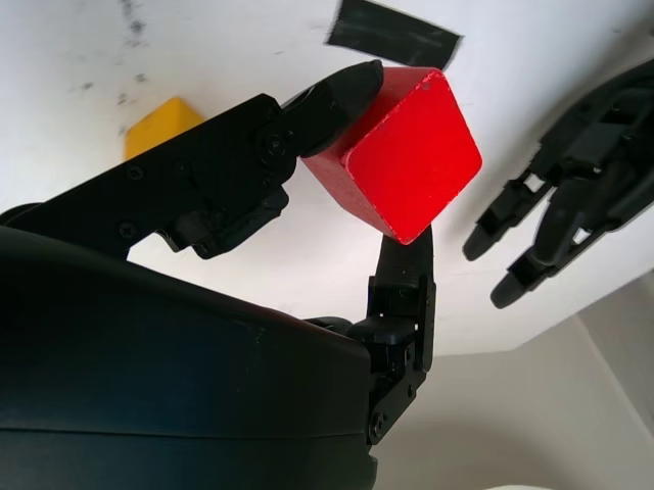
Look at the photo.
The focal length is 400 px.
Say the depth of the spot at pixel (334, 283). Close to 49.7 cm.
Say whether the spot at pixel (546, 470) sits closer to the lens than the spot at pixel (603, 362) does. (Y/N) Y
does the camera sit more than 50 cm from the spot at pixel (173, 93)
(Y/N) N
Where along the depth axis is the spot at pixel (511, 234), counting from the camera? Its depth is about 48.0 cm.
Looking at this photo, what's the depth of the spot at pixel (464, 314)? 68.2 cm.
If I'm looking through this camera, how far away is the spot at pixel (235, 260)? Looks like 41.4 cm.
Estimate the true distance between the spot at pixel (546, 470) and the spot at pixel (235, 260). About 90.1 cm.
